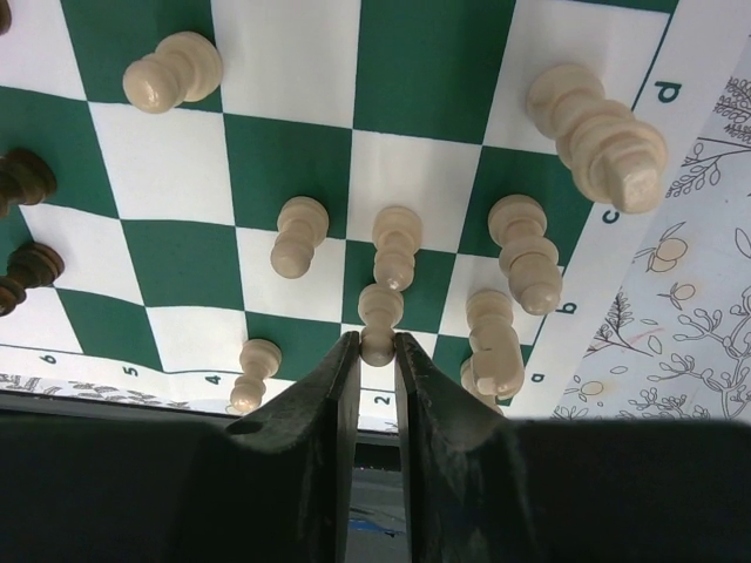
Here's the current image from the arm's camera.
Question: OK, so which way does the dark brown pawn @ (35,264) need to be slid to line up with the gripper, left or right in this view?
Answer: right

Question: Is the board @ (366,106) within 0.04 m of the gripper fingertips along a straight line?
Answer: no

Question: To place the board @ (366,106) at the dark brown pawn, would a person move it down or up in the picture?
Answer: down

